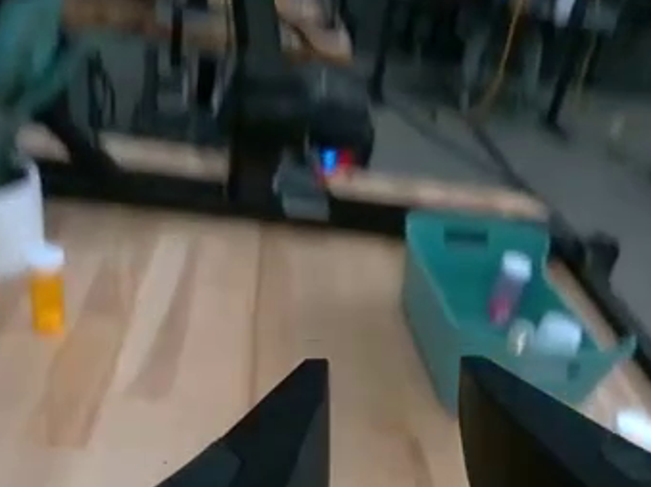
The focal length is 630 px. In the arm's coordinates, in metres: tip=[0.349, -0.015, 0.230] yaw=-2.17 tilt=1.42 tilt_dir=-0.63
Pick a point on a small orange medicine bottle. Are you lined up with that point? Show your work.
Small orange medicine bottle: at (47, 257)
Going straight down, the gripper lands: below the picture
Offset right in the picture ≈ -0.196 m
Offset up in the picture ≈ 0.302 m
Picture right, in the arm's axes = (cos(yaw), sin(yaw)) = (cos(-2.17), sin(-2.17)) = (-0.564, -0.826)
Picture up, in the arm's axes = (-sin(yaw), cos(yaw)) = (0.826, -0.564)
Move = offset right * picture right + offset up * picture up = -0.196 * (-0.564, -0.826) + 0.302 * (0.826, -0.564) = (0.360, -0.008) m
Goal = tip + move = (0.349, -0.015) + (0.360, -0.008) = (0.709, -0.023) m
Length of the move = sqrt(0.360^2 + (-0.008)^2) = 0.360 m
Lined up (within 0.02 m)? 0.360 >= 0.02, so no
